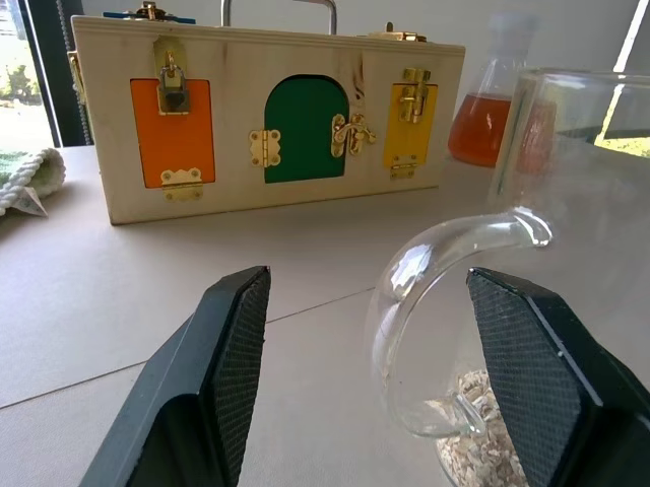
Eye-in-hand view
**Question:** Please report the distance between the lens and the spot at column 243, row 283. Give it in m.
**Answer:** 0.086

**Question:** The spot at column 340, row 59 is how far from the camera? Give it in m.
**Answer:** 0.291

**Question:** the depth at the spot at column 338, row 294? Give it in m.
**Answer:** 0.217

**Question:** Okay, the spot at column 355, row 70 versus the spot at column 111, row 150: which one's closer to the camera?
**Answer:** spot at column 111, row 150

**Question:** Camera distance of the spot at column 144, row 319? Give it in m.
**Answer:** 0.193

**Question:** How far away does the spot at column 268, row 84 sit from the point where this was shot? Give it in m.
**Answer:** 0.274

